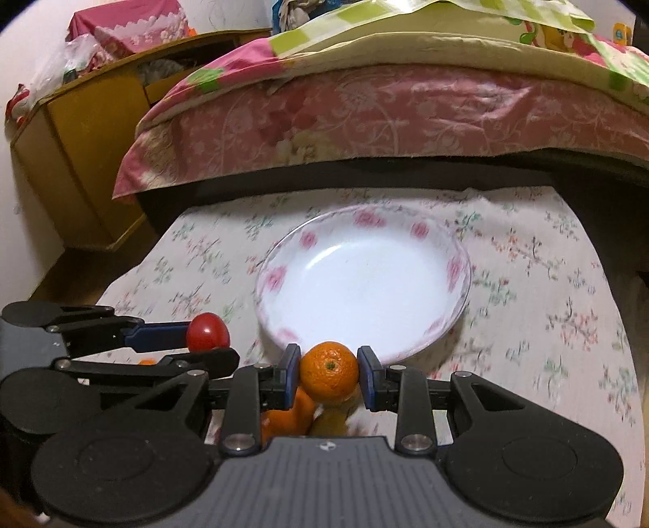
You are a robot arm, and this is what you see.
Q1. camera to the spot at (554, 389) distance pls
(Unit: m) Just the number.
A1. 0.166

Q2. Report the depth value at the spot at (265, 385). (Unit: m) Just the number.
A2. 0.097

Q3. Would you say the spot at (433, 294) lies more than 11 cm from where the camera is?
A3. Yes.

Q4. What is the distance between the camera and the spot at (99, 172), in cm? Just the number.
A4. 65.0

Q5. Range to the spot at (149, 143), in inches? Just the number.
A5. 16.0

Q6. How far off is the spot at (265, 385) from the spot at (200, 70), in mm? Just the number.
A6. 468

